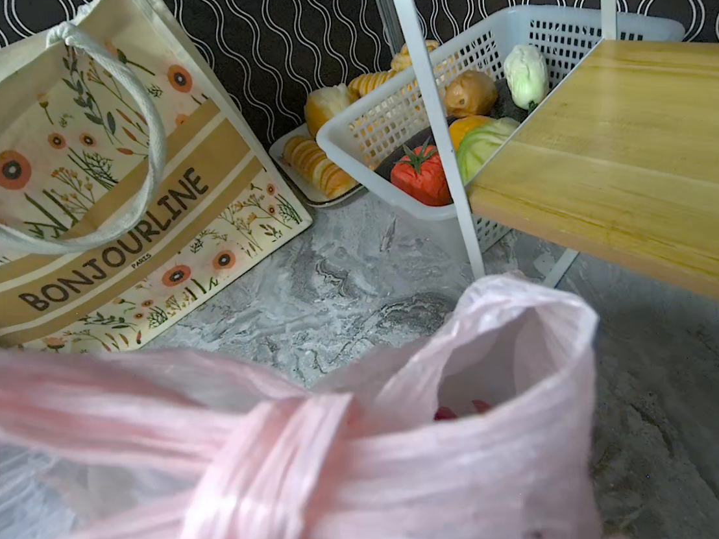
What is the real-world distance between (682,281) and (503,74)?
502 millimetres

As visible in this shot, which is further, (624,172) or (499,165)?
(499,165)

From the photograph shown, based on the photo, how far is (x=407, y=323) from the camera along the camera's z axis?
1.410ft

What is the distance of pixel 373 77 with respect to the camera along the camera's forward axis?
734 millimetres

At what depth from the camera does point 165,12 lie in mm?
494

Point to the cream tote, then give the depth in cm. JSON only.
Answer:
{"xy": [103, 169], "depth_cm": 44.9}

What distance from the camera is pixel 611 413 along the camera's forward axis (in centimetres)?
30.7

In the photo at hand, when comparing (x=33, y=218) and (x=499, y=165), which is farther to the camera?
(x=33, y=218)

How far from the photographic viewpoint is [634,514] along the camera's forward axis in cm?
26.7

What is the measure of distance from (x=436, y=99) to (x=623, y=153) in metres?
0.119

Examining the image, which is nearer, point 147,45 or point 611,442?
point 611,442

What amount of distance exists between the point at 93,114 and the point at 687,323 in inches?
21.64

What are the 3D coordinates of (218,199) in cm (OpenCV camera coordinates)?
(-16.4, -7.9, 52.9)

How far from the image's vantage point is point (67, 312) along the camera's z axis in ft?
1.618

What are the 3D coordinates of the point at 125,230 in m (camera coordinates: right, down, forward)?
(-0.229, -0.038, 0.453)

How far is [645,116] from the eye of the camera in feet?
0.824

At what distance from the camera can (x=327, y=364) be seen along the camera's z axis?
0.437 m

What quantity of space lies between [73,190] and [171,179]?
0.089 meters
